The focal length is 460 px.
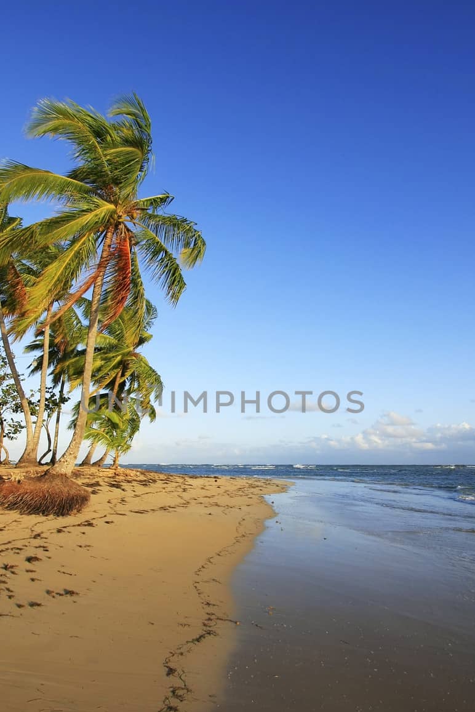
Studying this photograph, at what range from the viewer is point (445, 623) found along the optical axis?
16.2 ft

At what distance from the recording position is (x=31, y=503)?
9.03m

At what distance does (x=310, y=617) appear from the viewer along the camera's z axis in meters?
4.92

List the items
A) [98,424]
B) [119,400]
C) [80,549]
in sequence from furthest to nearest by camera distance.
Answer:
[119,400] > [98,424] > [80,549]

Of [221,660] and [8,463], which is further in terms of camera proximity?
[8,463]

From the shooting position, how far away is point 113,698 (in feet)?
9.88

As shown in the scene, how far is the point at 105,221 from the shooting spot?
1287 centimetres

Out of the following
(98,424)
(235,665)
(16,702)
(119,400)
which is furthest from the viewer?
(119,400)

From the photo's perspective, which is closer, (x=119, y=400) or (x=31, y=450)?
(x=31, y=450)

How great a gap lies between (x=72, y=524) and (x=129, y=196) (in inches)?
368

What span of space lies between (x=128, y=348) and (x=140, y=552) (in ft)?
48.5

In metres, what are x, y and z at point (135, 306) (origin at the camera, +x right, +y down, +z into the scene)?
(-3.21, -1.50, 14.37)

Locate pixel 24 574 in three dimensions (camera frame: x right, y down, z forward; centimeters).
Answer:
(-264, 271, 535)

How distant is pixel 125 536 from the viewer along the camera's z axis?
816 centimetres

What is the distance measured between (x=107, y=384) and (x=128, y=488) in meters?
10.4

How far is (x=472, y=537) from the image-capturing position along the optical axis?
34.9 feet

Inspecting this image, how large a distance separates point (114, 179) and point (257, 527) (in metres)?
10.4

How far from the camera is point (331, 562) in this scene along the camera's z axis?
24.7 feet

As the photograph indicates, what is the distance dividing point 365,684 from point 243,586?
2.73 meters

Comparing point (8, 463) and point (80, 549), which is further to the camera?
point (8, 463)

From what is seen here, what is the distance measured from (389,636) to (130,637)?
2.61 metres

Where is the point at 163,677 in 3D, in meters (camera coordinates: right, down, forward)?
(-0.59, 2.55, 3.40)

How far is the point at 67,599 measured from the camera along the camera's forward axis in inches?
190
